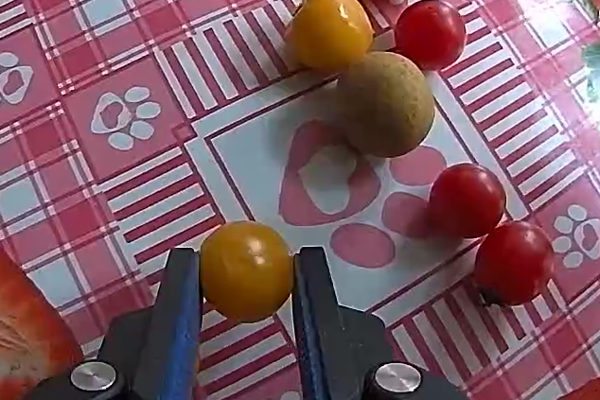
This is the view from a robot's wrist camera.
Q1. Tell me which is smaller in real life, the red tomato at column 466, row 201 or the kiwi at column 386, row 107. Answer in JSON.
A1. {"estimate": "red tomato"}

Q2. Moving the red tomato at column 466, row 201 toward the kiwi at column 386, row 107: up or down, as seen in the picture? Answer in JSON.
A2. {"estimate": "up"}

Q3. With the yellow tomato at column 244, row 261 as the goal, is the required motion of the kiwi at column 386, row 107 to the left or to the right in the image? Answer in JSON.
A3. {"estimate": "left"}

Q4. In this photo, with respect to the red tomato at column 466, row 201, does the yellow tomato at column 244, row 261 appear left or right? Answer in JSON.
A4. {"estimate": "left"}

